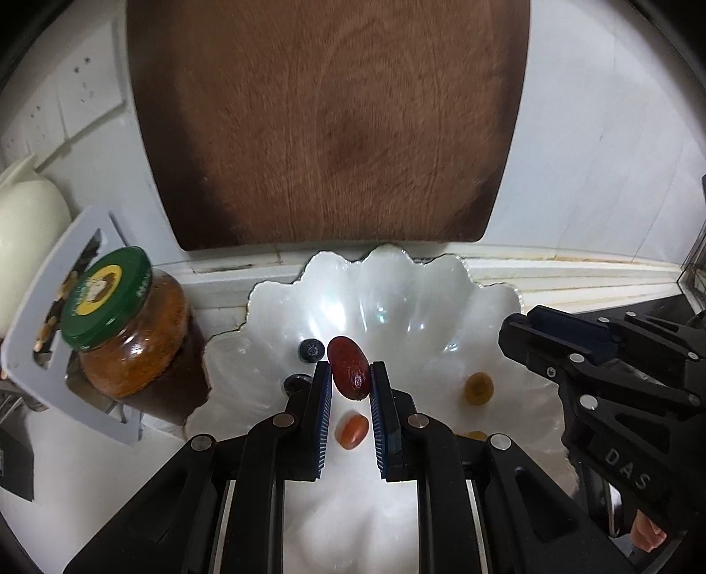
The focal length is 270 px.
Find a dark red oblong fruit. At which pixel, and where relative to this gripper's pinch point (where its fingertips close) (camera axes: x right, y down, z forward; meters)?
(349, 373), offset (0.000, -0.003, -0.016)

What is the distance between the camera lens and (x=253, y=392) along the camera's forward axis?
7.59 inches

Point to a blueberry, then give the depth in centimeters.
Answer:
(310,349), 23.0 centimeters

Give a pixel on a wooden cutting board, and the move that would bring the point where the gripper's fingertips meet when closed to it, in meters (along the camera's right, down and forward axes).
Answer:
(327,119), offset (-0.014, -0.145, 0.010)

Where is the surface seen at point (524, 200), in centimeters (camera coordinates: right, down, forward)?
(17.7, -10.0, 21.9)

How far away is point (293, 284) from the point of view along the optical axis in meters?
0.227

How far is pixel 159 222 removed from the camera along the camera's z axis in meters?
0.211

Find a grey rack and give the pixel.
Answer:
(53, 318)

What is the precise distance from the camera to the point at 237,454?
2.65 inches

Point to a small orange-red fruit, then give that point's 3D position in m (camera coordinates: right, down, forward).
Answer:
(352,431), at (0.002, 0.098, 0.185)

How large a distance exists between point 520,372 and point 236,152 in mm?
282

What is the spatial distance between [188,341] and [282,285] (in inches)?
3.60

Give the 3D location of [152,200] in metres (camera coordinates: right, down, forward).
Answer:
(-0.184, -0.093, 0.191)

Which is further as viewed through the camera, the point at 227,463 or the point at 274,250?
the point at 274,250

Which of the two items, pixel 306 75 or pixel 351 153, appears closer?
pixel 306 75

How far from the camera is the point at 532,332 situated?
105 mm

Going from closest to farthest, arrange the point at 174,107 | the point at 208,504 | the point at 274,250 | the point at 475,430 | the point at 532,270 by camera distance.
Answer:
the point at 208,504, the point at 174,107, the point at 475,430, the point at 274,250, the point at 532,270

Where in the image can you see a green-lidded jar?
[128,336]

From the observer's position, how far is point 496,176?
0.167m

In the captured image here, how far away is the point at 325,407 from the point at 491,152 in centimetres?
19.0

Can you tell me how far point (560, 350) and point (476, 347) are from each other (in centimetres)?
14.7

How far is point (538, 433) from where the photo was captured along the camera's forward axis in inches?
6.27

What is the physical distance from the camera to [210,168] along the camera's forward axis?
0.155m
